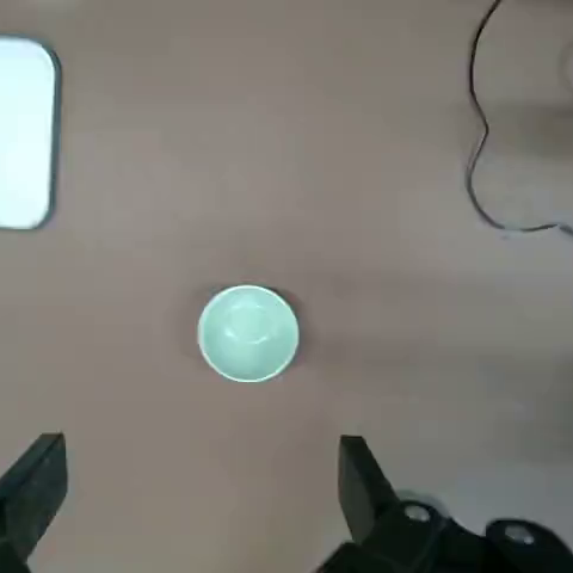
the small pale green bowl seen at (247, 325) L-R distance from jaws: right: 24 millimetres
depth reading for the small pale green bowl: 602 millimetres
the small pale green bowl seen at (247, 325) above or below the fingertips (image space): above
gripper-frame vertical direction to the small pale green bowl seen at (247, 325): down
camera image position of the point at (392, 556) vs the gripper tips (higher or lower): lower
